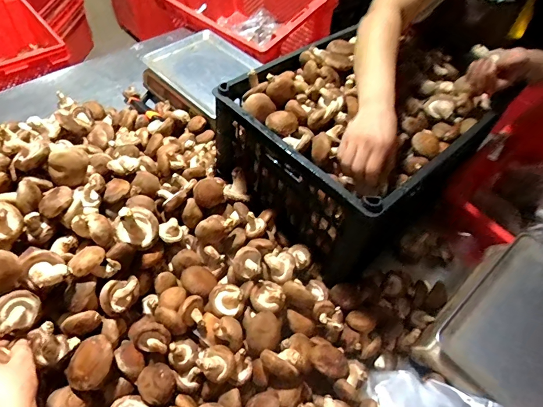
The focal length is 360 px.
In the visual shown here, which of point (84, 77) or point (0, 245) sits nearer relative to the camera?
point (0, 245)

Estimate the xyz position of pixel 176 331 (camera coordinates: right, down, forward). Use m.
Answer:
(-0.146, 0.195, 0.554)

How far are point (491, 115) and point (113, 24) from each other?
2.35 metres

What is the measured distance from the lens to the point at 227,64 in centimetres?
97.2

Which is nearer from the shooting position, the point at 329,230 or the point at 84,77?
the point at 329,230

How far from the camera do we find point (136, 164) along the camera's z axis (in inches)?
26.18

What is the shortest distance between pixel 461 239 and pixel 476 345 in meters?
0.31

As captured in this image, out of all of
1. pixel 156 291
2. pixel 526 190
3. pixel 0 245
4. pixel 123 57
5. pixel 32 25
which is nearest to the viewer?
pixel 0 245

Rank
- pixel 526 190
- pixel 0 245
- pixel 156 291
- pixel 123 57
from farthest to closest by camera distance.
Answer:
pixel 123 57 → pixel 526 190 → pixel 156 291 → pixel 0 245

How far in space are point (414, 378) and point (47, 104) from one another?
1.13 m

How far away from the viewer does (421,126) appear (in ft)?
2.21

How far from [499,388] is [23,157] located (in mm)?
817

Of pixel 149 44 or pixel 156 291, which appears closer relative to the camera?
pixel 156 291

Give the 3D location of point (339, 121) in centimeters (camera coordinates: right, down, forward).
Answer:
(11.7, -14.3, 63.0)

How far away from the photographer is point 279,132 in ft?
1.97

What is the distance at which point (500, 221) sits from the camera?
99.9cm

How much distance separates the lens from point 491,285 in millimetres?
643

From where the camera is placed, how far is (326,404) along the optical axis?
54.3cm

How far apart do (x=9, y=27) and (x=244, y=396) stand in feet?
6.19

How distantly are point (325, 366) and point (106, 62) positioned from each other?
40.46 inches

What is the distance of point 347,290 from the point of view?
0.65 meters

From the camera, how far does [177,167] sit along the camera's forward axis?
0.70 m

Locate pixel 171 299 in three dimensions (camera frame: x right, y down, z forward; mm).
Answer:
(-159, 153, 580)
